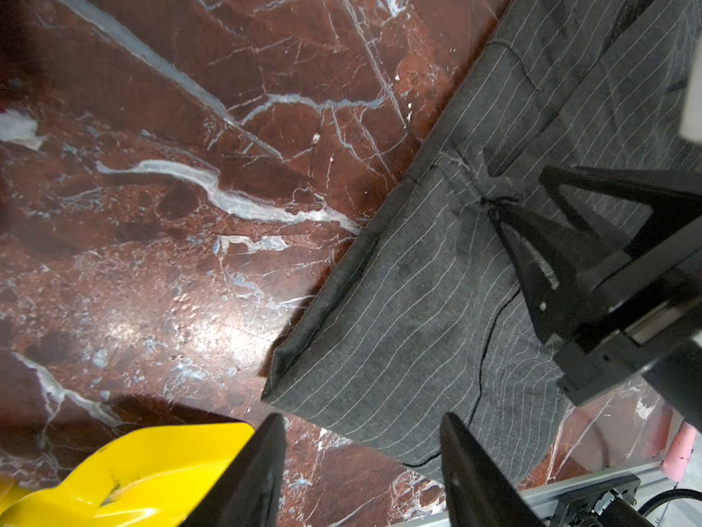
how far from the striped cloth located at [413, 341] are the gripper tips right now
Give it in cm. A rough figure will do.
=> 10 cm
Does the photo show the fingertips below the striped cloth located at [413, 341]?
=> yes
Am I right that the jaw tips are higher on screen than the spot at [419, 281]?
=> no
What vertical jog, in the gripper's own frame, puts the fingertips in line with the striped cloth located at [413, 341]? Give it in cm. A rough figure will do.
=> down by 4 cm
